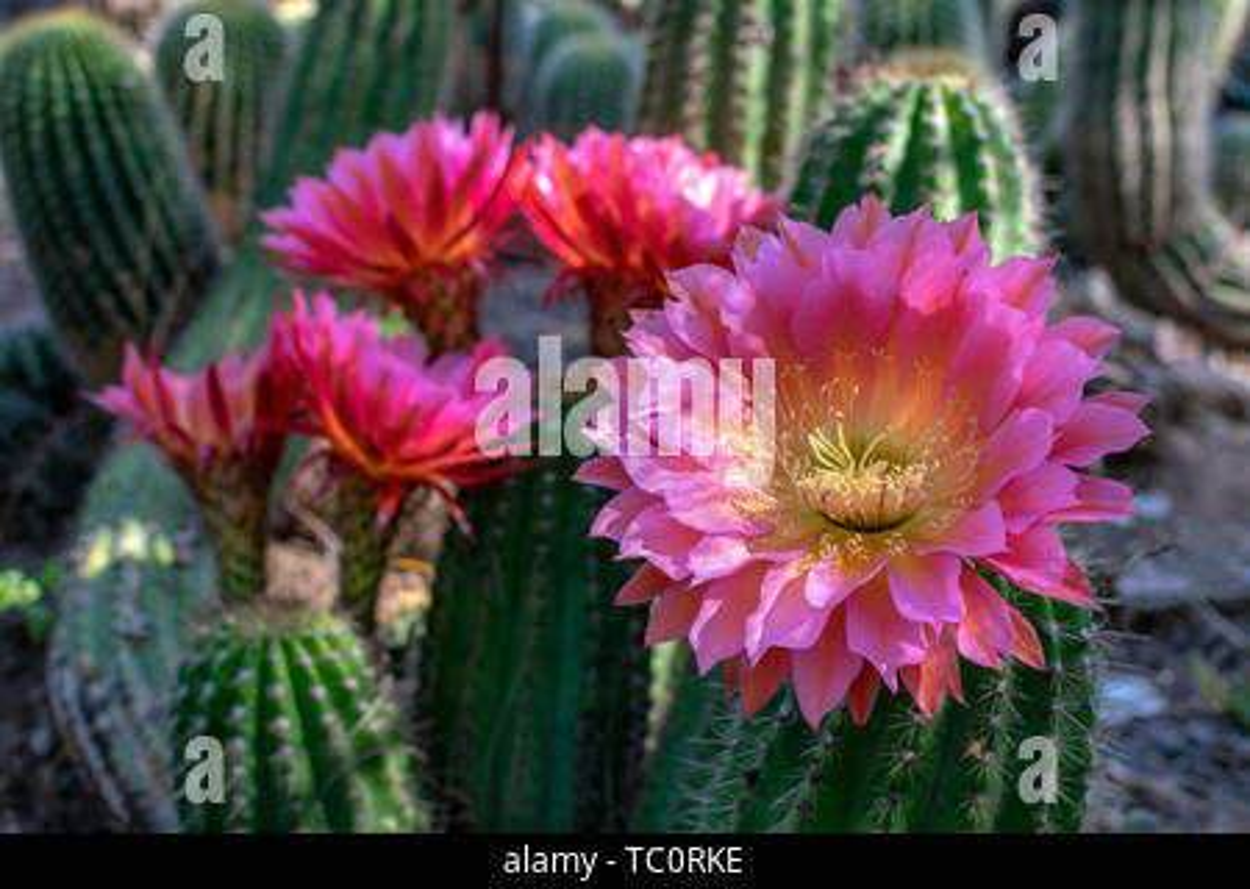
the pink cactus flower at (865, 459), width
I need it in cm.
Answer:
11.6 cm
